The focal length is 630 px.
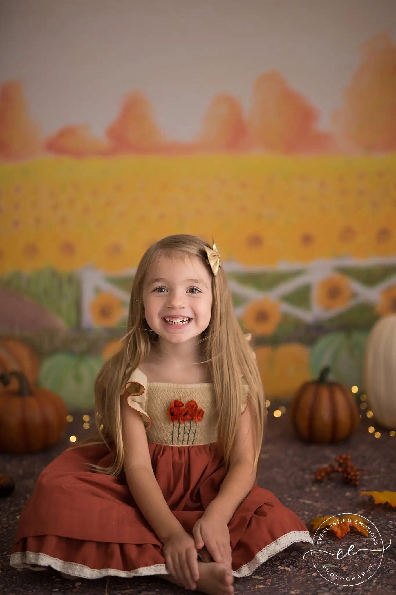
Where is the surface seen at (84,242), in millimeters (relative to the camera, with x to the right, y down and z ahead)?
(-591, -288, 3279)

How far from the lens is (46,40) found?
10.1 feet

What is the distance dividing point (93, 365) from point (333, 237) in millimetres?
1462

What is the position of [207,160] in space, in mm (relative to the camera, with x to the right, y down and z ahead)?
(50, -713, 3273)

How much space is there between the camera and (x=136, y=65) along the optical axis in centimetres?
314

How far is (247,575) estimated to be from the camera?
69.1 inches

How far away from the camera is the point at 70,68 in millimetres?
3104

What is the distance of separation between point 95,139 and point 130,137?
7.0 inches

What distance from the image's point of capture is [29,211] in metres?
3.23

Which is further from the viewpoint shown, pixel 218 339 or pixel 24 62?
pixel 24 62

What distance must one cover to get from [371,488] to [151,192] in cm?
179

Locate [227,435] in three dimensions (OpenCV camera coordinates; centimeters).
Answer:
(9, 43, 196)

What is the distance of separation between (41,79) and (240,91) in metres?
1.00

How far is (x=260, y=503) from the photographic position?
1.80 meters

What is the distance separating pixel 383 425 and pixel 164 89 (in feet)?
6.53

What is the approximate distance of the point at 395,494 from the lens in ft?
7.24

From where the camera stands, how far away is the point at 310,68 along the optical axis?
10.6 feet

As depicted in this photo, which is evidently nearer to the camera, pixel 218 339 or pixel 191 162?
pixel 218 339

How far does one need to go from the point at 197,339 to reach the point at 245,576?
0.72 metres

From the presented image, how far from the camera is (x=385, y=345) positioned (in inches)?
117

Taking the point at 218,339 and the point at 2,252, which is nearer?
the point at 218,339
